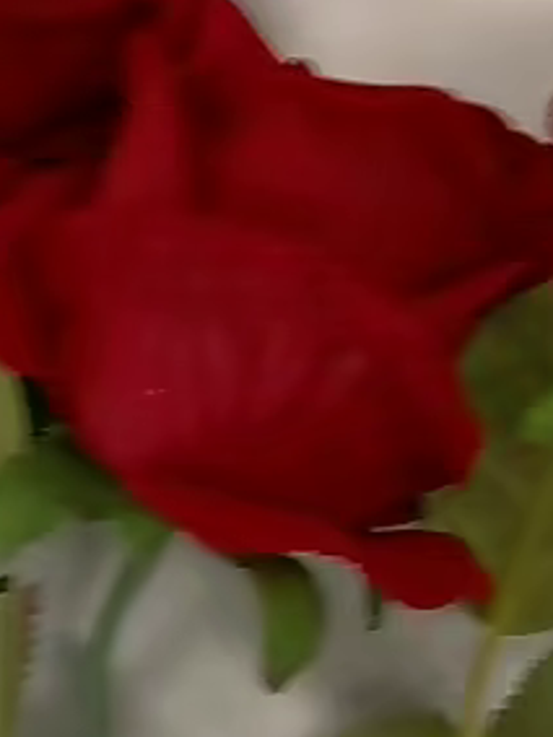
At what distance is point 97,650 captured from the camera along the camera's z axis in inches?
7.07

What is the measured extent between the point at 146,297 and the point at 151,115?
0.022 metres

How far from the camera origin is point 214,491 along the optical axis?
0.125 metres

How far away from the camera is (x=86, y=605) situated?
181mm

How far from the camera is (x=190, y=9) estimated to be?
13.6cm

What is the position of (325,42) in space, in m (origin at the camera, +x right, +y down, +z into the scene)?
(0.008, -0.054, 0.179)

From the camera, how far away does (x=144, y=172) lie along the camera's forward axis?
12.2 cm

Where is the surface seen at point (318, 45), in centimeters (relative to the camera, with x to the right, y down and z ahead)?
(0.7, -5.4, 17.9)

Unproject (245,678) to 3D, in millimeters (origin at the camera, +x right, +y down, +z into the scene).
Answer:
(-5, 54, 174)

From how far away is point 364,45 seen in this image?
177mm

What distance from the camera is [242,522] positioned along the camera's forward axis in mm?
123

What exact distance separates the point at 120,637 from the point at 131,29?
101 mm

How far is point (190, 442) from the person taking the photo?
0.399 feet

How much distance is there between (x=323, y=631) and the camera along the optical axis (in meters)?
0.167
